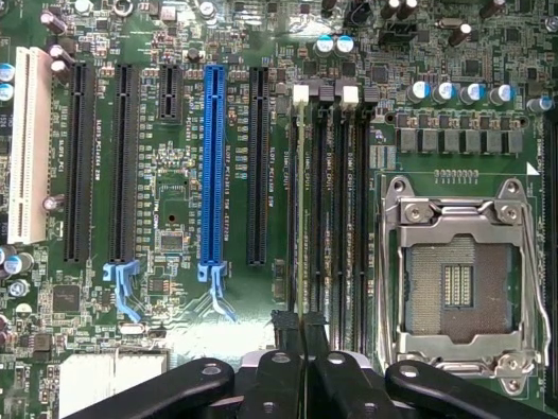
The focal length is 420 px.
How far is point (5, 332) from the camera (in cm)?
19.1
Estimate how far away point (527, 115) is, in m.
0.206
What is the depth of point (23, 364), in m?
0.190
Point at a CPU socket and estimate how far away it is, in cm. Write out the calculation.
Location: (459, 282)
Opposite edges: (376, 283), (540, 286)
Apparent size = √((540 - 376)² + (286 - 283)²) = 164 px
Physical size ≈ 7.8 cm
Distance = focal length × physical size / apparent size = 420 × 7.8 / 164 = 20.0 cm
